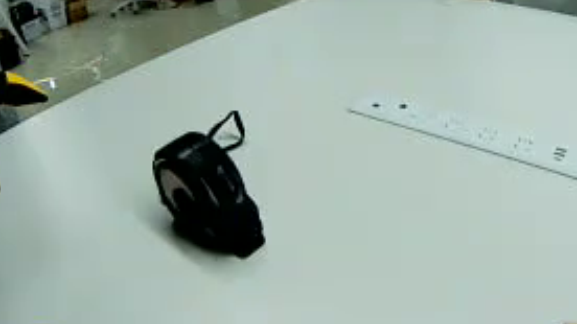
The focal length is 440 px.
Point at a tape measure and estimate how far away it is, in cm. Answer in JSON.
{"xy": [201, 184], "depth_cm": 32.6}
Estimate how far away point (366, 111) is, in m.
0.535
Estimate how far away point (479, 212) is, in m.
0.361
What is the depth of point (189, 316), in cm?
29.4
